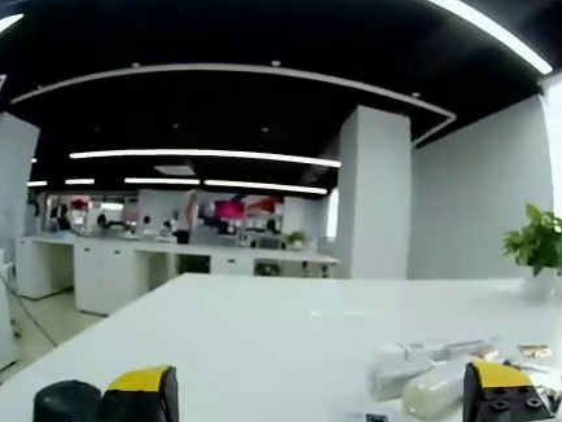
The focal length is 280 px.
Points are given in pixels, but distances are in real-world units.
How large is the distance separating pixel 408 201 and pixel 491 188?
106.0 cm

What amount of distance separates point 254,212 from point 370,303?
14.928 ft

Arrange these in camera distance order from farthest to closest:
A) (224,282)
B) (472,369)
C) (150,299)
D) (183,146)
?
(183,146)
(224,282)
(150,299)
(472,369)

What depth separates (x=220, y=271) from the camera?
247.9cm

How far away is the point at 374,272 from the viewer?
9.741 feet

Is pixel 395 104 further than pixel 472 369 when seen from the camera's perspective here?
Yes

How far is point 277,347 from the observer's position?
0.40m

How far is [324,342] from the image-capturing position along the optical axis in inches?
16.87

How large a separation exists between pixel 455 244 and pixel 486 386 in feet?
12.08

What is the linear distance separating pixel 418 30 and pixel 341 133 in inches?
80.94

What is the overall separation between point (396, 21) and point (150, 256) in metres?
3.43

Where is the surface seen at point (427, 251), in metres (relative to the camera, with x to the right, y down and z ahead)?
(2.153, 0.566, 3.593)

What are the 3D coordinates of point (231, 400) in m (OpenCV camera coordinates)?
(-0.059, 0.197, 0.237)

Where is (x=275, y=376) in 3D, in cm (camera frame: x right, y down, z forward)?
(-1.2, 20.7, 30.2)

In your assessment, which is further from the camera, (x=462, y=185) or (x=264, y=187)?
(x=264, y=187)

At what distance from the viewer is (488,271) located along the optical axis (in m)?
2.34

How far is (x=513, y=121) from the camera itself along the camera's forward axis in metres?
2.08

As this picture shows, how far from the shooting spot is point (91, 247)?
2.37m

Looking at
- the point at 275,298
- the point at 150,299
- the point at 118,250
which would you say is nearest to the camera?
the point at 150,299

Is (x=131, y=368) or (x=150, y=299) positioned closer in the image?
(x=131, y=368)

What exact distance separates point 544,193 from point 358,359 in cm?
272.0

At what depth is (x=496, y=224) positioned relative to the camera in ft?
7.63

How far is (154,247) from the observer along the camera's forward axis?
2517mm
